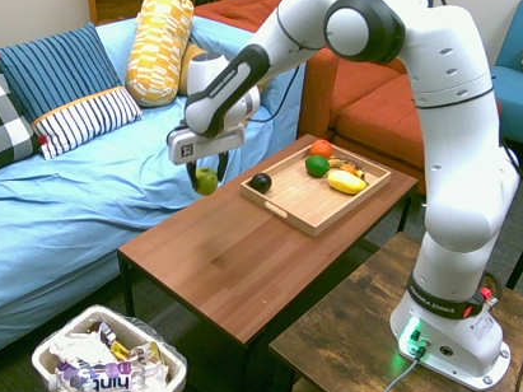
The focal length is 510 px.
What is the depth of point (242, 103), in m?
1.064
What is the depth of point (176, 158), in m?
1.203
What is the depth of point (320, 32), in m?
0.858
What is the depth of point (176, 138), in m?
1.183
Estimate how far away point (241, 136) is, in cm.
126.2
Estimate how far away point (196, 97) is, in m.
1.026
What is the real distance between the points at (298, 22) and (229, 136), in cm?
43.5
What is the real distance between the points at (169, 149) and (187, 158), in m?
0.050
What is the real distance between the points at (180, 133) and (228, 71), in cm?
27.2
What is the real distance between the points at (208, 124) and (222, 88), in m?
0.084
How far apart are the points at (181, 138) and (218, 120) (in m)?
0.190
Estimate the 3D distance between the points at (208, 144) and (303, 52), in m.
0.391
